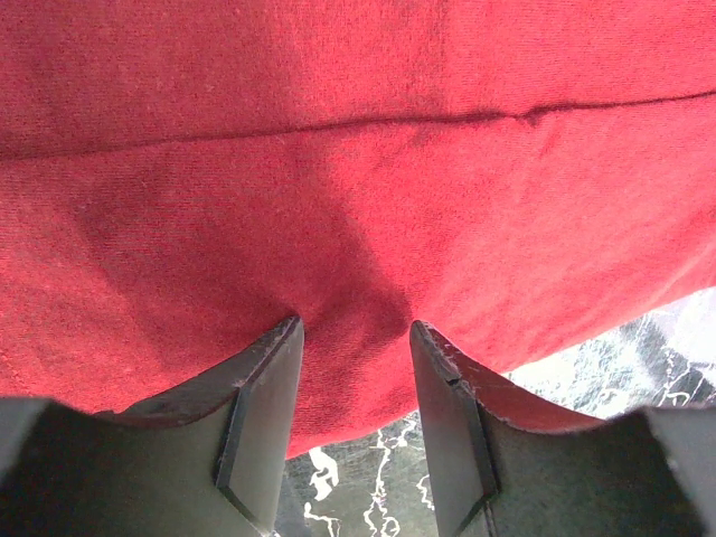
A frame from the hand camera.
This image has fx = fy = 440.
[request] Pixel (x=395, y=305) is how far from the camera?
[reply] Measured from the camera, pixel (x=395, y=305) is 16.0 centimetres away.
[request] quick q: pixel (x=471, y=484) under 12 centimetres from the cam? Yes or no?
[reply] Yes.
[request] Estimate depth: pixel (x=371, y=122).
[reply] Pixel (x=371, y=122) lies at roughly 12.7 centimetres from the camera.
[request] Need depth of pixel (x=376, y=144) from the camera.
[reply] Looking through the camera, pixel (x=376, y=144) is about 12.9 centimetres away.
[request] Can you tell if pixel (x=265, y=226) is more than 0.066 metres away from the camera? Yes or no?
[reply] Yes.
